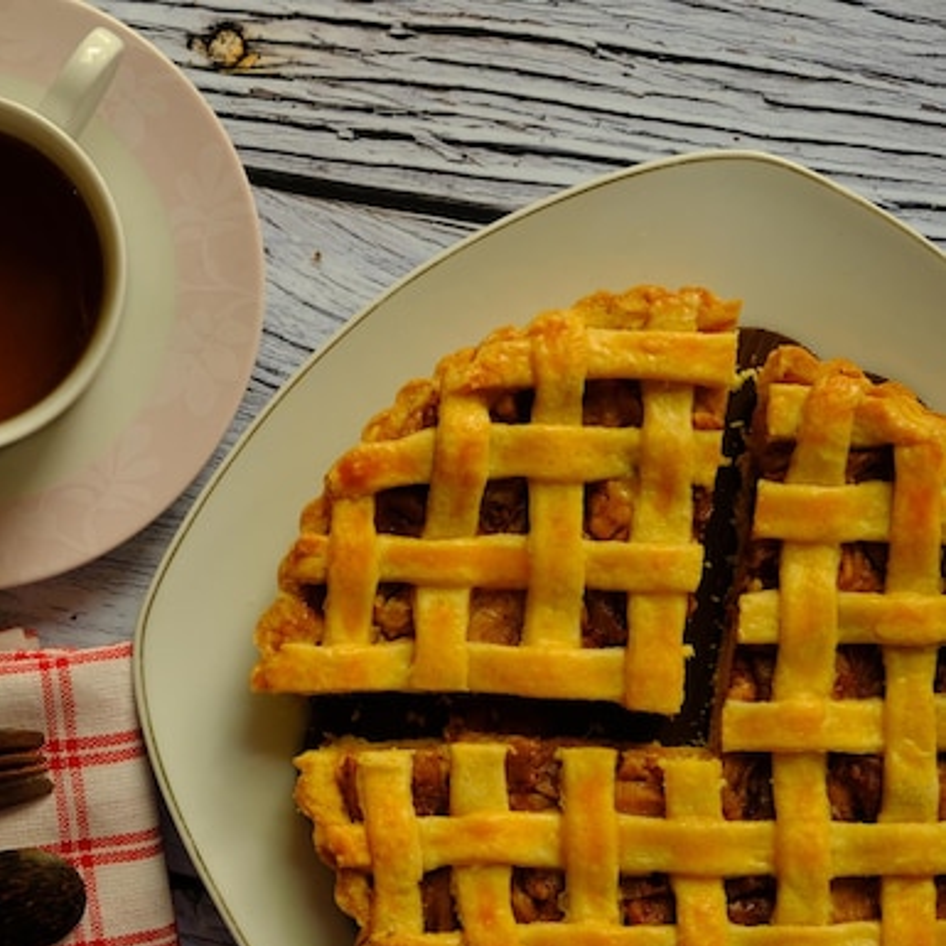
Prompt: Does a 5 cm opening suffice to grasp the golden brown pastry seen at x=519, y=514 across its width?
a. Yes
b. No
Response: b

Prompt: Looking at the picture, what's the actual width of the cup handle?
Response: 1.2 cm

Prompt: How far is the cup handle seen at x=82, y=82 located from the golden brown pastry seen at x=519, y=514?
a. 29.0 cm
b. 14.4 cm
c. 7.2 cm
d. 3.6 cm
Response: b

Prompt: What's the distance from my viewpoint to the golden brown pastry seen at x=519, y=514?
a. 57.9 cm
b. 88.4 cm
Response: a

